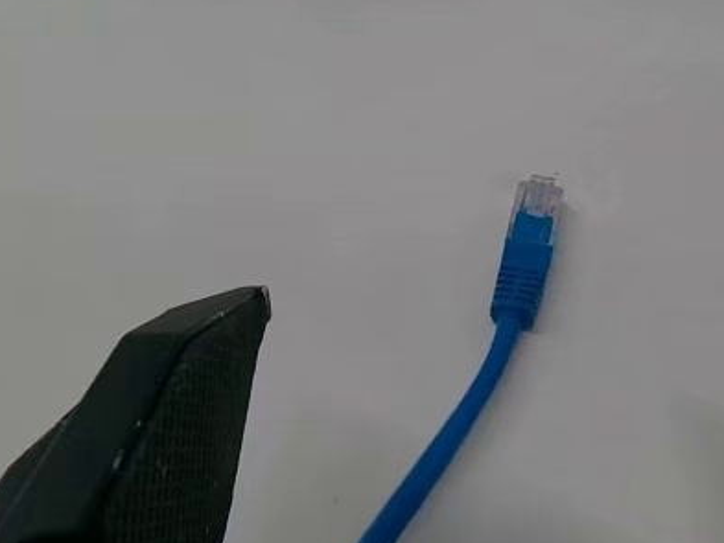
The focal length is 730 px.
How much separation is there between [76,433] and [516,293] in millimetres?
107

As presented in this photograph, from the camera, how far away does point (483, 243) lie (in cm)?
17.5

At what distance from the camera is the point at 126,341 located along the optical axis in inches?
3.11

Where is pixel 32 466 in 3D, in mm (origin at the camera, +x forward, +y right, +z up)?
(66, -28, -17)

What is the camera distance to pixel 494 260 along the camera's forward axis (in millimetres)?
171

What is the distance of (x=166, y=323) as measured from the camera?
85 millimetres

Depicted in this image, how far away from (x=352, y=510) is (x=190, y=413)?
67 millimetres

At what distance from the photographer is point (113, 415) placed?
0.069m

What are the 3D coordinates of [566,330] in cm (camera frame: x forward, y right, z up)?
(15.8, 4.5, -1.3)

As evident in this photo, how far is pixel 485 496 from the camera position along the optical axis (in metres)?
0.136

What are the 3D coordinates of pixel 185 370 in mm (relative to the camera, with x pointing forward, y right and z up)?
(75, -17, -10)

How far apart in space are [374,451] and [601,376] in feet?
0.164

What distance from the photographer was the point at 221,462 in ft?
0.284

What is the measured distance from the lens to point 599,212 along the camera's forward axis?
0.179 meters

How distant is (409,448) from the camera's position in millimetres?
142

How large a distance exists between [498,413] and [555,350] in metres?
0.020
